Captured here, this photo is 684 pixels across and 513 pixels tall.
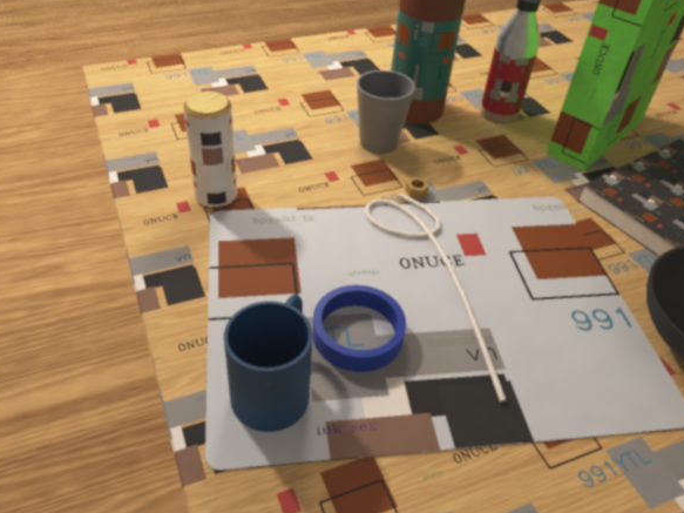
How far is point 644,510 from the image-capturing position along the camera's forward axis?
0.53 m

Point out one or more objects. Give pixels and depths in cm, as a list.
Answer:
- nut (417, 188): 79.8 cm
- cup (383, 112): 81.5 cm
- bottle (512, 63): 88.0 cm

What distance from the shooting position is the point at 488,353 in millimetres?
625

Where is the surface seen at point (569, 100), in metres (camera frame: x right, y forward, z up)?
(0.299, 0.831, 0.205)

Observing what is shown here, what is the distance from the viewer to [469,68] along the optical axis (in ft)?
3.50

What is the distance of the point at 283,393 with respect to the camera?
20.36 inches

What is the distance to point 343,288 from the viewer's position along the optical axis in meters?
0.65

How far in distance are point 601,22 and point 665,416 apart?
0.46 m

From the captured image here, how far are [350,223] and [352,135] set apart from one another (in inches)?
7.66

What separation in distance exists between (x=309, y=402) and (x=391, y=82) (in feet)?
1.56

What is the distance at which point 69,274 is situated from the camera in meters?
1.48

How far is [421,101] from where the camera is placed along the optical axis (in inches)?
35.68

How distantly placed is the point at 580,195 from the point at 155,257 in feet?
1.79

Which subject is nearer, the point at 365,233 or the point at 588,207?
the point at 365,233

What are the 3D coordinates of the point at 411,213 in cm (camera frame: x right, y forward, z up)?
(8.5, 77.2, 5.3)

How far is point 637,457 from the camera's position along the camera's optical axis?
0.56 meters
